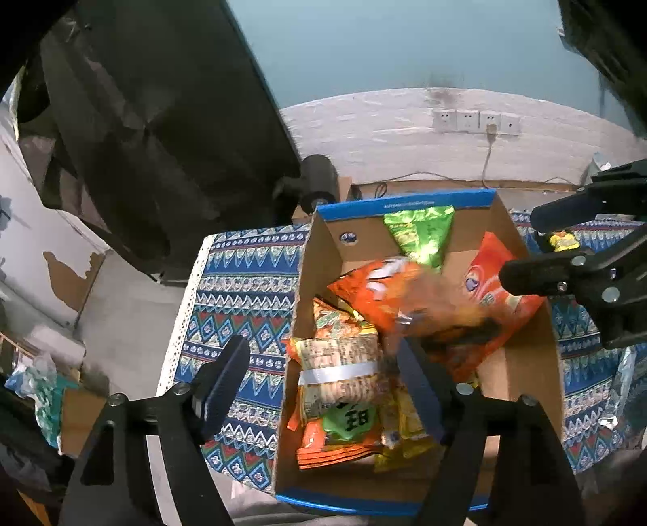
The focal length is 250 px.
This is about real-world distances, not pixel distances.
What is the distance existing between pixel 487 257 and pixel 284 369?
0.282 metres

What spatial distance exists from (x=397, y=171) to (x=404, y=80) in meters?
0.369

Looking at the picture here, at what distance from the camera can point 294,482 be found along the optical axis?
0.151 meters

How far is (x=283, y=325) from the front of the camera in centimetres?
34.9

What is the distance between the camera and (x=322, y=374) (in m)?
0.160

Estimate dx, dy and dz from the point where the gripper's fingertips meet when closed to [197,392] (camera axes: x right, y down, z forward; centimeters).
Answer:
(-4.2, 0.5, -6.1)

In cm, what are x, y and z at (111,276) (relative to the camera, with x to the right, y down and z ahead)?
(-157.1, 2.9, 135.2)

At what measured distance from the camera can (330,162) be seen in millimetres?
855

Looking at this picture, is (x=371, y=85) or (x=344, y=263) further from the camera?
(x=371, y=85)

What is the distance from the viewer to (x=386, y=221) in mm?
281

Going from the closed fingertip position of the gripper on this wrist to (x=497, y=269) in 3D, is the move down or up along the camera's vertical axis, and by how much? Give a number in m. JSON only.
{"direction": "up", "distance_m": 0.038}

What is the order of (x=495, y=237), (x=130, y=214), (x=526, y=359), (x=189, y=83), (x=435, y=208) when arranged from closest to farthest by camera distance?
1. (x=526, y=359)
2. (x=495, y=237)
3. (x=435, y=208)
4. (x=189, y=83)
5. (x=130, y=214)

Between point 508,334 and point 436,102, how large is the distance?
0.755 meters

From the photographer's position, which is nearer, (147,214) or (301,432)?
(301,432)

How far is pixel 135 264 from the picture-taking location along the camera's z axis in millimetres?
835

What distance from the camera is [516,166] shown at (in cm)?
68.7

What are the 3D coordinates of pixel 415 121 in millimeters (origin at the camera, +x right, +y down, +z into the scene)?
(312, -500, 673)

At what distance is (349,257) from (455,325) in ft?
0.724

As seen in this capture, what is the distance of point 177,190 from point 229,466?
485 mm

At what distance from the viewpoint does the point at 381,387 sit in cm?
16.3

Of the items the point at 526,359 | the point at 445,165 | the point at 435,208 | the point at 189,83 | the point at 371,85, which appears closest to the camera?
the point at 526,359

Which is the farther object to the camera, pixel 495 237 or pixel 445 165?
pixel 445 165

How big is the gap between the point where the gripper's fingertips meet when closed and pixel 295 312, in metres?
0.090

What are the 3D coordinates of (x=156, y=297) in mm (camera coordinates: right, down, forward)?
(-836, 128, 1051)

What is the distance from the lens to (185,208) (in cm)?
45.7

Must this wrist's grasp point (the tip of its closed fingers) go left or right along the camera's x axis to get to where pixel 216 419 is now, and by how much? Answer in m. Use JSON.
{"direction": "left", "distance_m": 0.036}

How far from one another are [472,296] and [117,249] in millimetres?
1018
